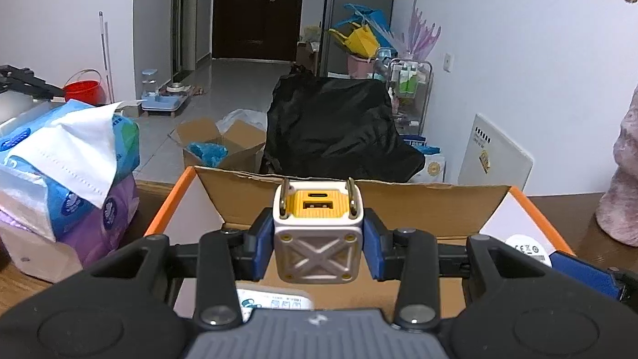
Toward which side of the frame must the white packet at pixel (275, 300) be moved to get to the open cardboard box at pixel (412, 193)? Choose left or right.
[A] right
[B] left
[A] right
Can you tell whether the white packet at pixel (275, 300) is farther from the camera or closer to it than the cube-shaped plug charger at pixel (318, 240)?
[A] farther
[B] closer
[A] farther
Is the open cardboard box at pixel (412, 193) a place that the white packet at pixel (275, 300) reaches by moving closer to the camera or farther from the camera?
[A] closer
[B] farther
[B] farther
